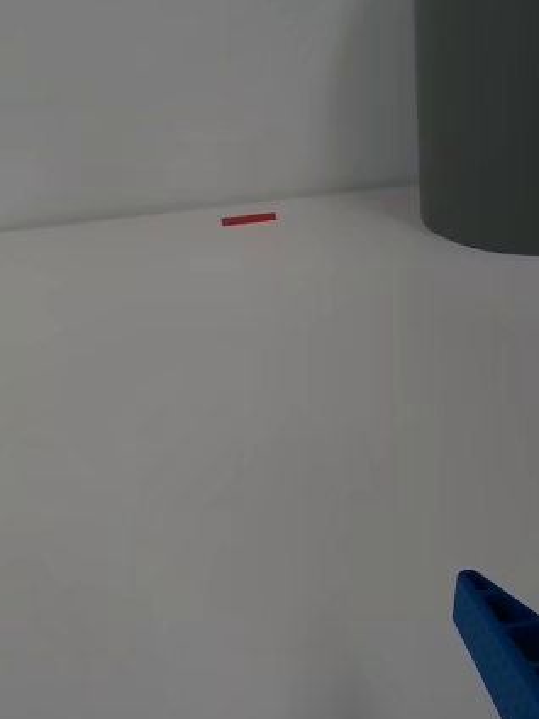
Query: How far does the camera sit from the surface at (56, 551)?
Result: about 10.2 in
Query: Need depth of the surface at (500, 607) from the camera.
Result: about 5.2 in
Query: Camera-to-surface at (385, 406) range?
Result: about 13.1 in
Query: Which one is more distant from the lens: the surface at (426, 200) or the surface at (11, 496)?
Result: the surface at (426, 200)
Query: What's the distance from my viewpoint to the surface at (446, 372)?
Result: about 14.0 in
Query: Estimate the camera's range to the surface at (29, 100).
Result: about 21.4 in
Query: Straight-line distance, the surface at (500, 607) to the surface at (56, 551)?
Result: about 7.3 in
